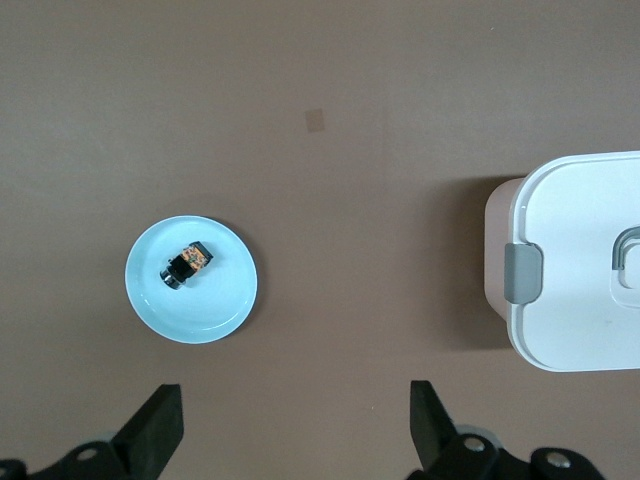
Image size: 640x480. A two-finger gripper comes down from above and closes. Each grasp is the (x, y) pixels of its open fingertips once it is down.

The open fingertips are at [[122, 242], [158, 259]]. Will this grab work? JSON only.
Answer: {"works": true}

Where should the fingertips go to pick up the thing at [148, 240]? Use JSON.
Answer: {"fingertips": [[221, 314], [237, 334]]}

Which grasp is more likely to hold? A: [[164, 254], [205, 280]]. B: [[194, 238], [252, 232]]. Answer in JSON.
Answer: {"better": "A", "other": "finger_hits_object"}

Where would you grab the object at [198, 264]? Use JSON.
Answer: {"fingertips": [[174, 247], [202, 277]]}

